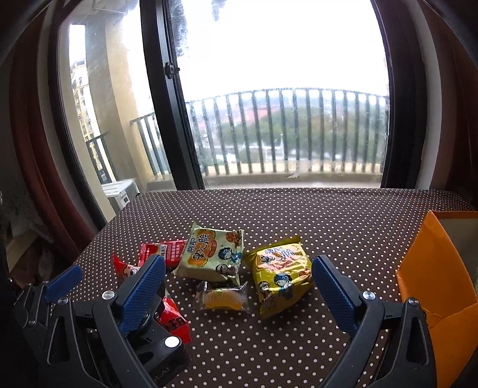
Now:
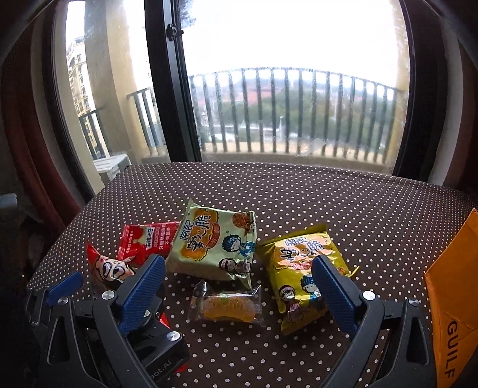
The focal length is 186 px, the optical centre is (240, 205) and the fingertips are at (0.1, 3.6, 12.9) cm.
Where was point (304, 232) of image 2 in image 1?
[281, 244]
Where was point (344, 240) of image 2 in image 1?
[317, 248]
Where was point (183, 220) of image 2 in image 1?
[189, 238]
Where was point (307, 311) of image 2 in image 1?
[277, 299]
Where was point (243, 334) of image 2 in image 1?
[234, 319]
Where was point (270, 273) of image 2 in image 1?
[253, 274]
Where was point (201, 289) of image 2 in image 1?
[202, 287]
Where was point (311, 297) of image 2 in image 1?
[280, 289]
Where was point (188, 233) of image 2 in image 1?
[193, 247]
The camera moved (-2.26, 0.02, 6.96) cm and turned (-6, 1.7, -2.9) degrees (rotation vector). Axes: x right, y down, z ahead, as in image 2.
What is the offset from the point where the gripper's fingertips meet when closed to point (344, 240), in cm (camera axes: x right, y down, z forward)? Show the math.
In image 1: (317, 248)
Lens distortion: too large to triangulate
Depth ≈ 20.9 cm
Right of the camera ≈ 13.4 cm
Down from the camera ≈ 4.5 cm
From the fingertips = (right, down, depth) - fingertips = (13.4, 4.5, 20.9) - (0.1, 3.6, 12.9) = (13.3, 0.9, 8.0) cm
If I closed now, would that point be between the fingertips? no
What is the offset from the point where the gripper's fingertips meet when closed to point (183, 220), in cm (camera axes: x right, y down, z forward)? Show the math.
In image 1: (189, 238)
Lens distortion: small
With the camera's turn undone = (189, 238) rotated by (6, -1.7, 2.9) degrees = (183, 216)
Shift in y = 216 - 220 = -4 px, too small to triangulate
Depth ≈ 20.0 cm
Right of the camera ≈ -6.4 cm
Down from the camera ≈ 1.6 cm
From the fingertips = (right, down, depth) - fingertips = (-6.4, 1.6, 20.0) - (0.1, 3.6, 12.9) = (-6.5, -2.0, 7.1) cm
If I closed now, would that point be between the fingertips? no
